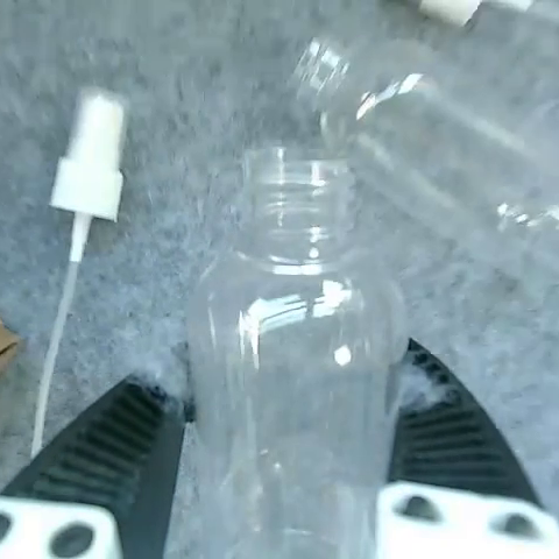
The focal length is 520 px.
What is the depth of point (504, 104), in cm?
19.0
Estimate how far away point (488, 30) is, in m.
0.19
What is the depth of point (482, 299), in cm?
20.2
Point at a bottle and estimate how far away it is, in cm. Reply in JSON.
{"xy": [418, 133], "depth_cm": 19.2}
